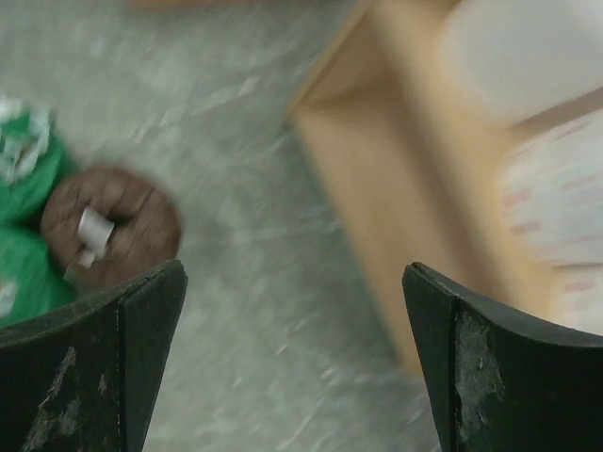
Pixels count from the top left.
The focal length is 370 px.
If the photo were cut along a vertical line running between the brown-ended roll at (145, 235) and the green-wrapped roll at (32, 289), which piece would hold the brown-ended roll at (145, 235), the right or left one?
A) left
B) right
B
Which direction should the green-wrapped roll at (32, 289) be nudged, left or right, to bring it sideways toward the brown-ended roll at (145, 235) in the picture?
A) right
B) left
A
